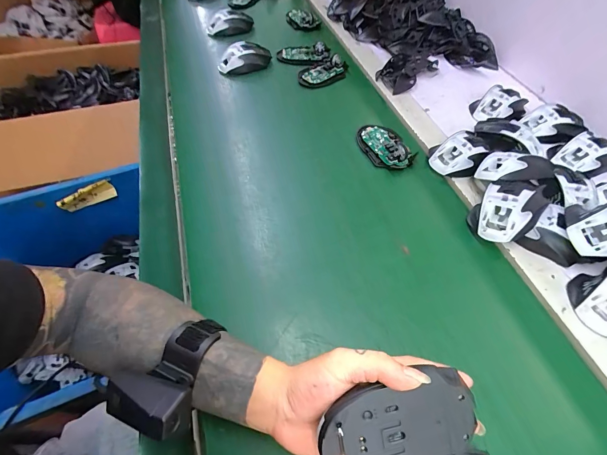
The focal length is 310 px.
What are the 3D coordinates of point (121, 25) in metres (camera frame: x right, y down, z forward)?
(-0.704, -0.781, 1.211)

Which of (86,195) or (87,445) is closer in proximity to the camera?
(87,445)

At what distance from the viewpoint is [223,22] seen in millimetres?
762

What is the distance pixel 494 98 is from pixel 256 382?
0.614 metres

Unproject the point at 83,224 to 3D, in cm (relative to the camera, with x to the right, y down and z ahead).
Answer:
(-55.4, -0.8, 79.0)

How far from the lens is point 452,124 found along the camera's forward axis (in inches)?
22.89

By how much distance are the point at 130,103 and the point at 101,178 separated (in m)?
0.226

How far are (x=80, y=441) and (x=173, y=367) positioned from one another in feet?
0.907

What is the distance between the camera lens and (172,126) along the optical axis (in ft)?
1.890

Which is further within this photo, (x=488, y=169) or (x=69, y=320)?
(x=488, y=169)

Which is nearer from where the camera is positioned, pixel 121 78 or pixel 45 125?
pixel 45 125

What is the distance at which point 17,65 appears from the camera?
98.3cm

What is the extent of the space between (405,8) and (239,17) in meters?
0.403

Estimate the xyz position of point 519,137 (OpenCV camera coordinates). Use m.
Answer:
(0.348, -0.145, 0.505)

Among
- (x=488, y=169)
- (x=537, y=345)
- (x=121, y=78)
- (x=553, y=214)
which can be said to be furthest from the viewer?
(x=121, y=78)

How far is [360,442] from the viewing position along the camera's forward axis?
0.220 meters

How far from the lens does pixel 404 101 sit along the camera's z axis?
61.0 cm

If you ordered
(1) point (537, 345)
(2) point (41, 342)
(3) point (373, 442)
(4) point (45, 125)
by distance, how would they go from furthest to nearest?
(4) point (45, 125) → (1) point (537, 345) → (2) point (41, 342) → (3) point (373, 442)

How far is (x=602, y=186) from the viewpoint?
467 millimetres

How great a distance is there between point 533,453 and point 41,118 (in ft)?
3.767

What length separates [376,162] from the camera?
0.511 m

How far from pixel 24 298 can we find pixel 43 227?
0.648 m

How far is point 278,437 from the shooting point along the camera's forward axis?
0.802 feet
